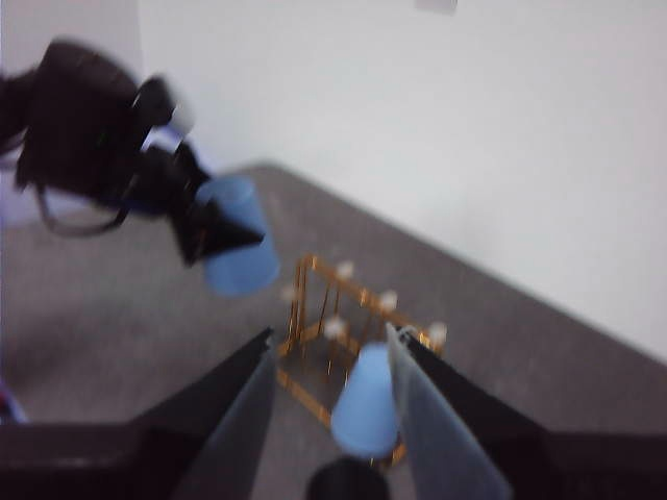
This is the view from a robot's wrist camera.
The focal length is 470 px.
Depth estimate for the surface at (x=337, y=380), please. Measure in cm. No need to be exact. Digits only.
=> 67
How far away from the viewer does the rack @ (x=314, y=301) sit in cm? No need to be exact. Digits only.
=> 81
I want to know how far the surface at (x=289, y=428) is from the rack @ (x=314, y=301). Measure in cm. No need to be exact. Digits only.
=> 25
How much is the distance from the surface at (x=72, y=174) to the surface at (x=337, y=380) in cm? No need to be exact. Digits only.
=> 45
Measure the straight-line distance from the surface at (x=17, y=395) to the surface at (x=204, y=201). Measure in cm. No need to be exact. Digits only.
=> 40
How far back from the lens is the surface at (x=72, y=174) in cm? No need to be exact. Digits only.
=> 35
